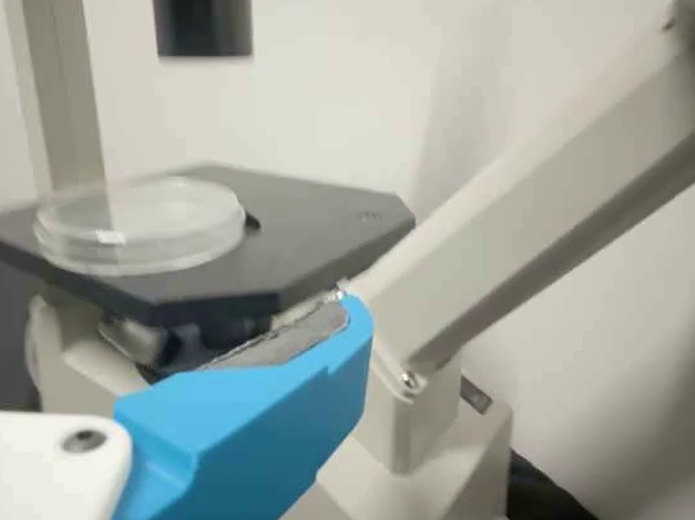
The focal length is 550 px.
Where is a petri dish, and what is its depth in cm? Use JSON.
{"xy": [158, 242], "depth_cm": 21.9}
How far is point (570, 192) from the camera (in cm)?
17.0
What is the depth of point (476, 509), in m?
0.244
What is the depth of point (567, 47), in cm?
35.9
